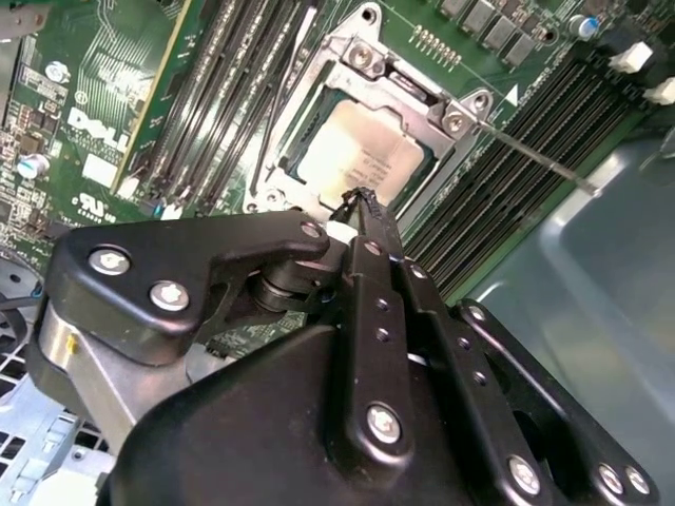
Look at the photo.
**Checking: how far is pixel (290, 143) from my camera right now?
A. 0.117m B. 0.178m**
B

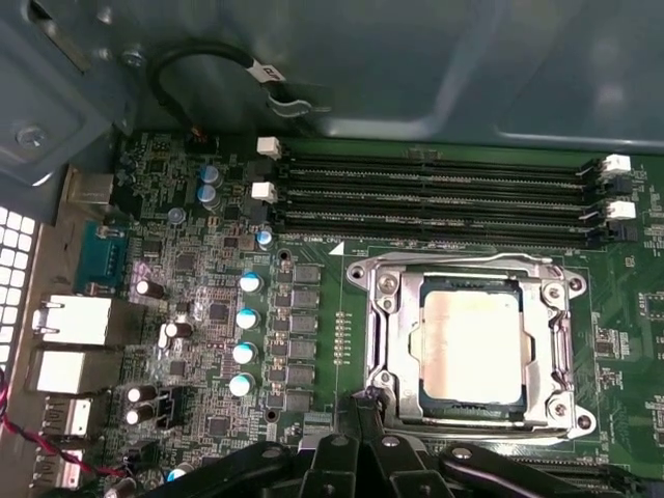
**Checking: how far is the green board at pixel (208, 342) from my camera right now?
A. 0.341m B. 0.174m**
B

